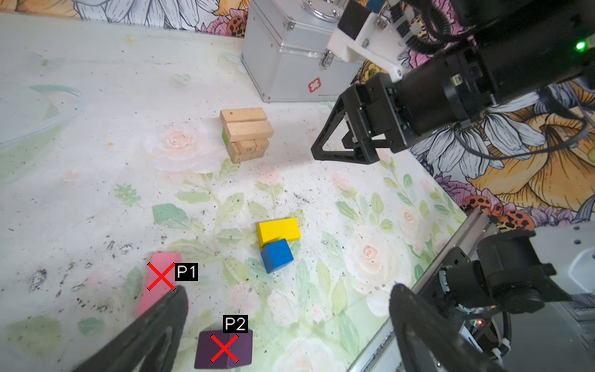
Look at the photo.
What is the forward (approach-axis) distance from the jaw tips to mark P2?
around 53 mm
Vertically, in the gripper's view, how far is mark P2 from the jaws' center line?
down by 143 mm
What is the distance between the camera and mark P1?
around 227 mm
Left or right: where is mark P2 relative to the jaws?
left
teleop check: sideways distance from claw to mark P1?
left by 137 mm
